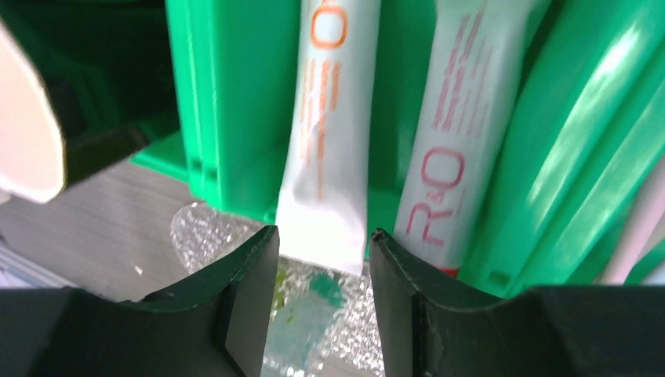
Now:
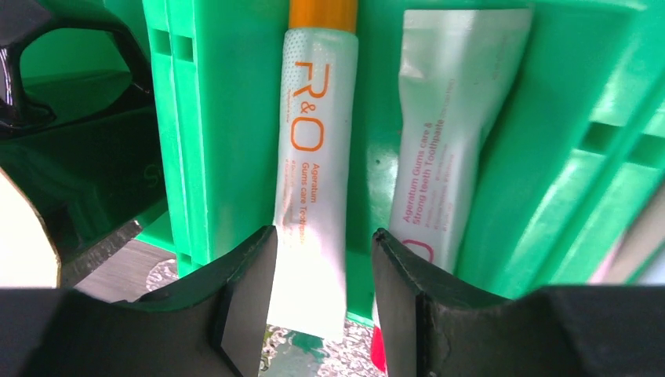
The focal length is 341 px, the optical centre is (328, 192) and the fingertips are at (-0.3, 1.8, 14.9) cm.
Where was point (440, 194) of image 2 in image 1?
[475, 95]
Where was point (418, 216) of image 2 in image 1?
[449, 121]
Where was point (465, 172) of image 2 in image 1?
[507, 66]
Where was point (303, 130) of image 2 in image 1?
[324, 23]
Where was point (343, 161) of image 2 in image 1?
[368, 59]
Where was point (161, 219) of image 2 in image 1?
[173, 137]
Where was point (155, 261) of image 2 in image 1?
[178, 206]
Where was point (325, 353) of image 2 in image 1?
[343, 298]
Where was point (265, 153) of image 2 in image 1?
[283, 48]
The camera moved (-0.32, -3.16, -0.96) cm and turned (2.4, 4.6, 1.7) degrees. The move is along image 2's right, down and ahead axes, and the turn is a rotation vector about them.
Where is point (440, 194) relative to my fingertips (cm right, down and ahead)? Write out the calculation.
Match in image 1: (475, 95)
Lens distortion: small
With the camera's turn undone = (475, 95) rotated by (-2.4, -4.6, -1.7) degrees = (440, 109)
Disparity in y = 109 - 194 = -85 px
Pixels from centre = 109 - 192 = -83 px
Depth = (focal length * move down - pixels from centre * move ahead) / disparity = (341 * (-3.16) - (-83) * (-0.96)) / (-85) = (-1077.56 - 79.68) / (-85) = -1157.24 / (-85) = 13.6 cm
Right of the camera = (x - centre x) * depth / focal length = (440 - 328) * 13.6 / 341 = 4.5 cm
Down from the camera = (y - centre y) * depth / focal length = (194 - 192) * 13.6 / 341 = 0.1 cm
Offset = (right, down, depth) - fingertips = (4.5, 0.1, 13.6) - (-0.3, 1.8, 14.9) = (4.8, -1.7, -1.3) cm
Between the fingers? no
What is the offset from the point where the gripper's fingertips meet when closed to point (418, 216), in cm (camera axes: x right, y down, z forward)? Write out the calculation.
Match in image 1: (449, 121)
Lens distortion: small
With the camera's turn undone = (449, 121) rotated by (-2.4, -4.6, -1.7) degrees = (416, 134)
Disparity in y = 134 - 216 = -82 px
Pixels from centre = 134 - 192 = -58 px
Depth = (focal length * move down - pixels from centre * move ahead) / disparity = (341 * (-3.16) - (-58) * (-0.96)) / (-82) = (-1077.56 - 55.68) / (-82) = -1133.24 / (-82) = 13.8 cm
Right of the camera = (x - centre x) * depth / focal length = (418 - 328) * 13.8 / 341 = 3.6 cm
Down from the camera = (y - centre y) * depth / focal length = (216 - 192) * 13.8 / 341 = 1.0 cm
Offset = (right, down, depth) - fingertips = (3.6, 1.0, 13.8) - (-0.3, 1.8, 14.9) = (3.9, -0.8, -1.1) cm
Between the fingers? maybe
